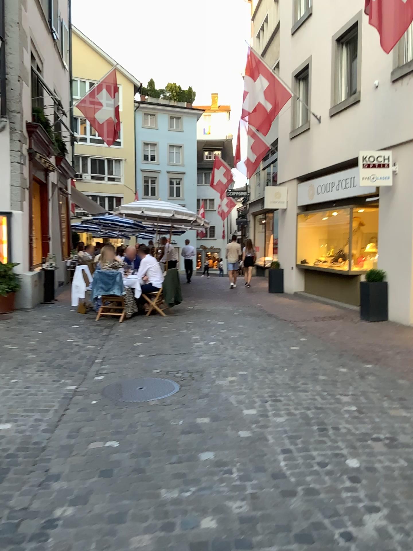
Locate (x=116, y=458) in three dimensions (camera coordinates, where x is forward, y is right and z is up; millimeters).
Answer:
(2900, -569, -1202)

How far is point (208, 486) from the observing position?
2562 millimetres

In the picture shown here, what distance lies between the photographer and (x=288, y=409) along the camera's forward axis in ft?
12.3

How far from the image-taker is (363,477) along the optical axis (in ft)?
8.74

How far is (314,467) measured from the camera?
9.14 feet

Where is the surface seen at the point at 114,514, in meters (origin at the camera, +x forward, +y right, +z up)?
(2.31, -0.46, -1.24)

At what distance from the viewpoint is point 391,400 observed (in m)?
4.05

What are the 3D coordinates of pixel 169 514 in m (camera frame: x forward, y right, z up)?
(2.31, -0.18, -1.24)

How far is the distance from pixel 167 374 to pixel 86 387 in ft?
2.75

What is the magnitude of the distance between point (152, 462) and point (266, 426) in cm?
96

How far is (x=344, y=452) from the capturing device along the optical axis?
3.00m

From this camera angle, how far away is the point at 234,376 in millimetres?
4598

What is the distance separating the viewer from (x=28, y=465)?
9.27ft

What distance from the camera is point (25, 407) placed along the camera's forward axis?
12.3 ft

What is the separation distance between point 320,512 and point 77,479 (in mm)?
1370
